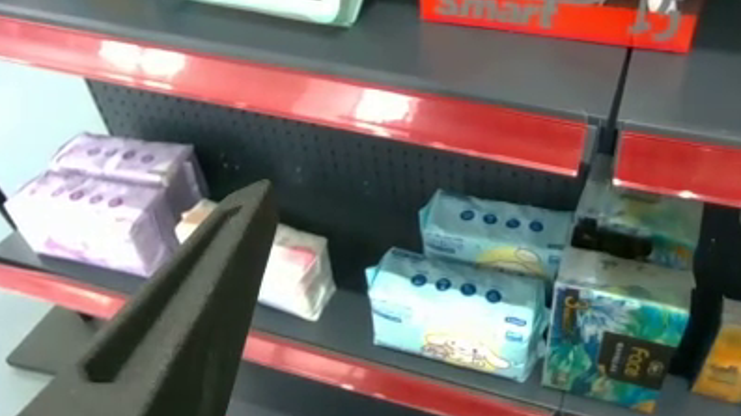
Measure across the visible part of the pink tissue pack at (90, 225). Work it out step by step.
True size ≈ 11.4 cm
Edges: (85, 262), (99, 177)
Size in the image = √((99 − 85)² + (262 − 177)²) = 86 px
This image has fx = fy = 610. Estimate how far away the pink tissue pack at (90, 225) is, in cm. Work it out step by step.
Depth = focal length × true size ÷ size in the image = 610 × 11.4 ÷ 86 = 80.9 cm
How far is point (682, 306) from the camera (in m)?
0.60
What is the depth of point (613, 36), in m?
0.52
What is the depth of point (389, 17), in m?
0.55
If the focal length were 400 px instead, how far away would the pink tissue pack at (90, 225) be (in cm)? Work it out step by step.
Depth = focal length × true size ÷ size in the image = 400 × 11.4 ÷ 86 = 53.0 cm
